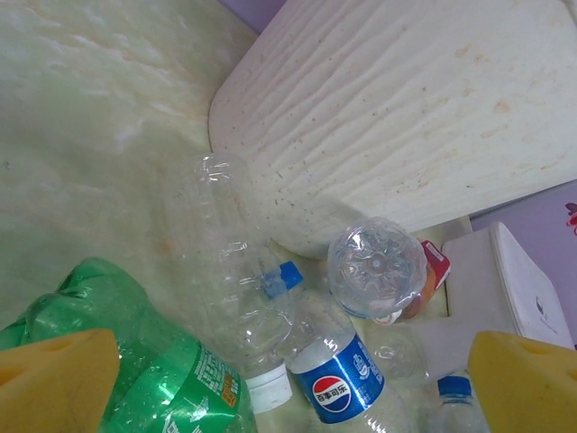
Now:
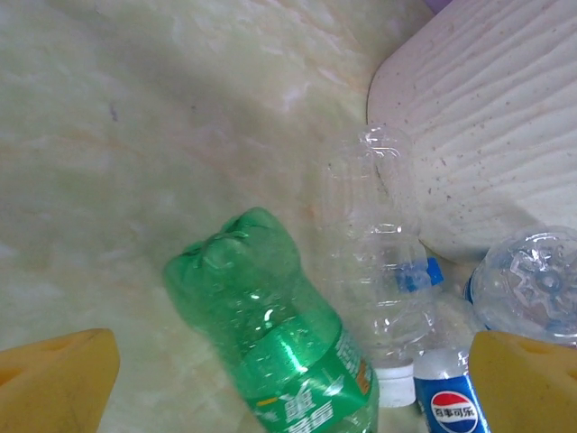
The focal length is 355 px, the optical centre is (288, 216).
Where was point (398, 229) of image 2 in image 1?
[244, 245]
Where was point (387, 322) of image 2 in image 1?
[249, 333]
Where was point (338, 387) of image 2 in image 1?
[204, 409]
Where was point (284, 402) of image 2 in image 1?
out of view
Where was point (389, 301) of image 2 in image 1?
[249, 313]
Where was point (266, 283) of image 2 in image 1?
hidden
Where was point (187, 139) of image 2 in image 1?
[5, 199]
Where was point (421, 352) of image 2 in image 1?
[295, 349]
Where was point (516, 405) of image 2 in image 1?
on the gripper
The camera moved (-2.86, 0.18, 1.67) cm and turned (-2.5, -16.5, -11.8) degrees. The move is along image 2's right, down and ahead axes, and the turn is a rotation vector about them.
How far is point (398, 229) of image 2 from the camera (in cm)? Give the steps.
Match in image 1: (244, 245)
Lens distortion: small
With the camera's turn undone = (244, 245) rotated by (2.5, 16.5, 11.8) degrees = (343, 230)
Shift in x = 343 - 398 = -55 px
Pixels from centre = 343 - 288 = 55 px
Depth = (focal length * move right - pixels from centre * move ahead) / shift = (355 * (-2.86) - 55 * 1.67) / (-55) = (-1015.3 - 91.85) / (-55) = -1107.15 / (-55) = 20.1 cm
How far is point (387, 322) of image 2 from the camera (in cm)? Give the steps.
Match in image 1: (249, 333)
Lens distortion: small
With the camera's turn undone = (249, 333) rotated by (2.5, 16.5, 11.8) degrees = (330, 316)
Shift in x = 330 - 387 = -57 px
Pixels from centre = 330 - 288 = 42 px
Depth = (focal length * move right - pixels from centre * move ahead) / shift = (355 * (-2.86) - 42 * 1.67) / (-57) = (-1015.3 - 70.14) / (-57) = -1085.44 / (-57) = 19.0 cm
